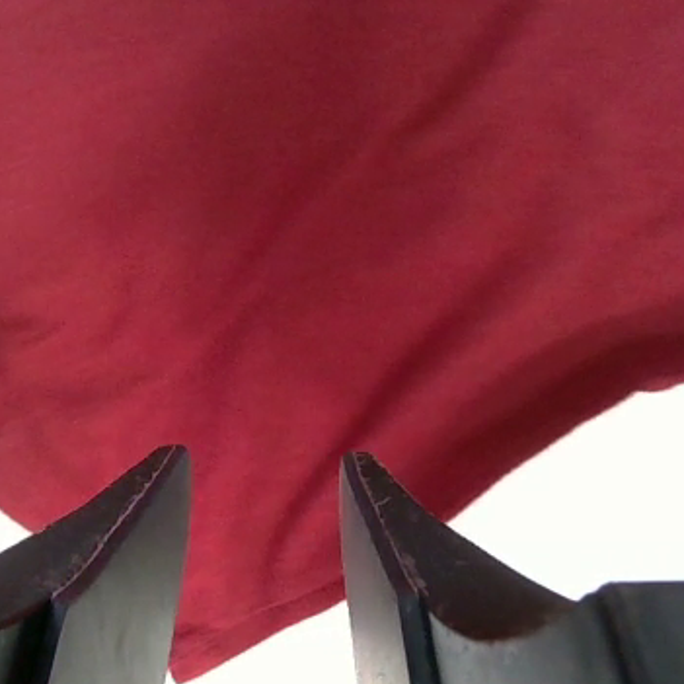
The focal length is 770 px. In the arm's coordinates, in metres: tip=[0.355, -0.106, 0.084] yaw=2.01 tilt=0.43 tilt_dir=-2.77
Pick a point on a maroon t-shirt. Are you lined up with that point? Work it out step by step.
Maroon t-shirt: at (267, 186)
Going straight down, the gripper lands at: (266, 335)
Gap right in the picture ~ 0.002 m
Gap up in the picture ~ 0.041 m
Picture right, in the arm's axes = (cos(yaw), sin(yaw)) = (cos(2.01), sin(2.01)) = (-0.425, 0.905)
Picture up, in the arm's axes = (-sin(yaw), cos(yaw)) = (-0.905, -0.425)
Move = gap right * picture right + gap up * picture up = 0.002 * (-0.425, 0.905) + 0.041 * (-0.905, -0.425) = (-0.038, -0.016) m
New position = tip + move = (0.355, -0.106) + (-0.038, -0.016) = (0.317, -0.122) m
Length of the move = sqrt((-0.038)**2 + (-0.016)**2) = 0.041 m
Lined up (within 0.02 m)? 0.041 >= 0.02, so no
